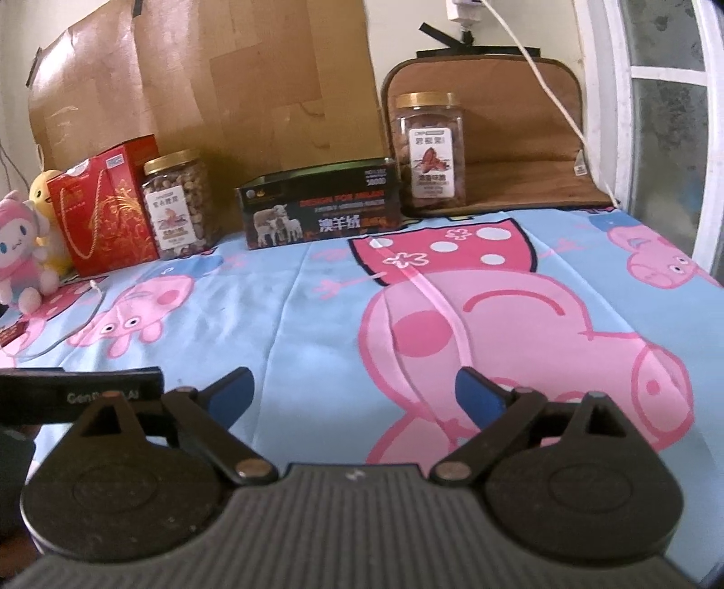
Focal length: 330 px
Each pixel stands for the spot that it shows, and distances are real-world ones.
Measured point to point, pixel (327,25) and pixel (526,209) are 41 centimetres apart.
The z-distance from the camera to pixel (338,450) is 15 centimetres.
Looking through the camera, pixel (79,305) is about 35 centimetres away.
